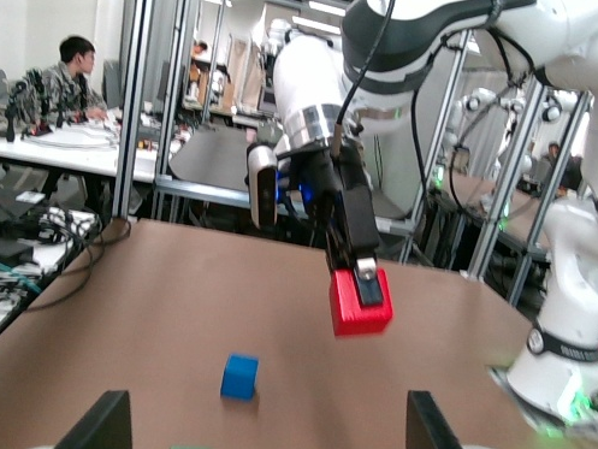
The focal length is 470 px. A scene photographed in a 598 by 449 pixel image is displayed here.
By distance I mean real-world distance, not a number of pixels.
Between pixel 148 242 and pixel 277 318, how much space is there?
476mm

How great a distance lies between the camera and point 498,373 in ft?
3.279

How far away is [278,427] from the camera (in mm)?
699

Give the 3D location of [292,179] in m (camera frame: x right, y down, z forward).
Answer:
(-0.008, -0.056, 0.584)

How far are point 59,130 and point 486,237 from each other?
86.65 inches

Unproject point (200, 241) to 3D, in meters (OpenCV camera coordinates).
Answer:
(-0.292, 0.050, 1.382)

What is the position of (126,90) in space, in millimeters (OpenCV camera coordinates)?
(-467, -363, 1261)

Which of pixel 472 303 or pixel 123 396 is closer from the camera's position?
pixel 123 396

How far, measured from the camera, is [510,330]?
4.057ft

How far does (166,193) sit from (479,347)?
1.388m

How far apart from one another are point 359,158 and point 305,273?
2.574 feet

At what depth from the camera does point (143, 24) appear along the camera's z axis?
4.014 ft

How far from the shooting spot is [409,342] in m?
1.053

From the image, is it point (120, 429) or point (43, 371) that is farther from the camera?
point (43, 371)

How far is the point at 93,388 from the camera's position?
69.6 cm

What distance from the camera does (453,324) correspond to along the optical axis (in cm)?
119.9

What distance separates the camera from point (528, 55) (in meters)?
0.638

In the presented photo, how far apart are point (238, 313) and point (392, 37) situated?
688 mm

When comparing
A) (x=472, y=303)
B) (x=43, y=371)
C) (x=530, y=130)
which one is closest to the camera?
(x=43, y=371)

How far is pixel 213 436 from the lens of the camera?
655 mm

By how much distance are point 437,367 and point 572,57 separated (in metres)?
0.629

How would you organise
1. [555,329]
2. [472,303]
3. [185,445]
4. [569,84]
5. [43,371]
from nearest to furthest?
[185,445] → [43,371] → [569,84] → [555,329] → [472,303]

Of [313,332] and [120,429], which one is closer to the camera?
[120,429]
